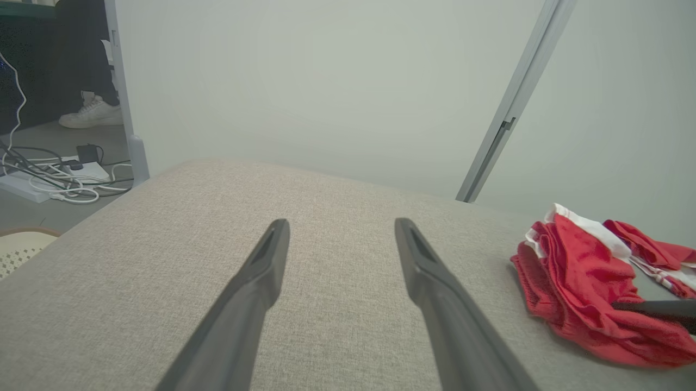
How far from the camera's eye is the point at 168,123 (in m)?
0.723

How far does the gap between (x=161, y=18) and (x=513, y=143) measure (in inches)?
36.66

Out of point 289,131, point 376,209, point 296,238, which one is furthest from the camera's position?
point 289,131

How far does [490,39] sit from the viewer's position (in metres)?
0.595

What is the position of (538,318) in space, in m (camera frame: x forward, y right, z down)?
(0.257, 0.190, 0.111)

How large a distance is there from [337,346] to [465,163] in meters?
0.688

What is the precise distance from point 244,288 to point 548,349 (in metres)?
0.283

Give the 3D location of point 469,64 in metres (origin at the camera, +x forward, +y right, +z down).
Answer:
(0.623, 0.291, -0.339)

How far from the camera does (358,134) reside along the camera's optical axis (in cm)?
71.8

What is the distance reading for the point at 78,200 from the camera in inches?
34.15

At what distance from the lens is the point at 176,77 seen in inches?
25.92

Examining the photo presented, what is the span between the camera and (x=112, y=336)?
0.178 m

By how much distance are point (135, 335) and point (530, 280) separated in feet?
1.160

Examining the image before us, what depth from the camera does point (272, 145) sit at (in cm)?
74.2

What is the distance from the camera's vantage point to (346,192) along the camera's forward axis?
1.400 ft

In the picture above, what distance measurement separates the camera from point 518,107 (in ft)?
2.221

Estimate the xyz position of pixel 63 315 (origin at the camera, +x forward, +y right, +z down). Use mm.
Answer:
(185, -209, 80)

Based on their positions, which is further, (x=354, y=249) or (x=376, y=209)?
(x=376, y=209)

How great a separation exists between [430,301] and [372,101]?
0.670 meters

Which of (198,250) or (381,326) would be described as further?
(198,250)

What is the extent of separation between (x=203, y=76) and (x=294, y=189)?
0.481 m

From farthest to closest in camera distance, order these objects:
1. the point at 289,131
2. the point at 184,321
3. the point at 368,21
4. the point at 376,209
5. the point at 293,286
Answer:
the point at 289,131 > the point at 368,21 > the point at 376,209 > the point at 293,286 > the point at 184,321
